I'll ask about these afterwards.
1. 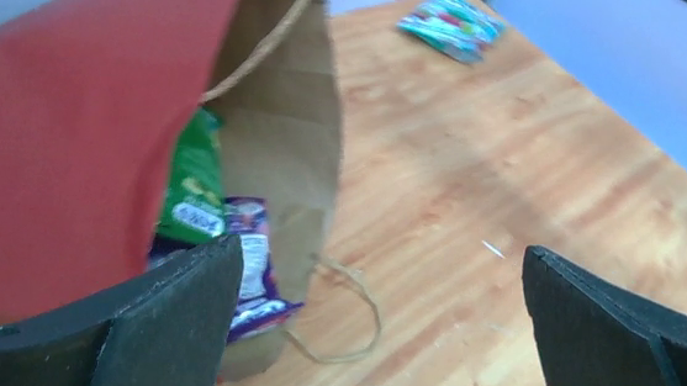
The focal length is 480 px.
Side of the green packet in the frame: left.
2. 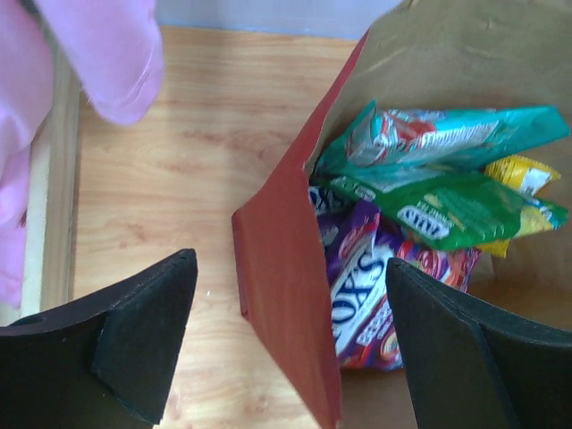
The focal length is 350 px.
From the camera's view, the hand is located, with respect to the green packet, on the left.
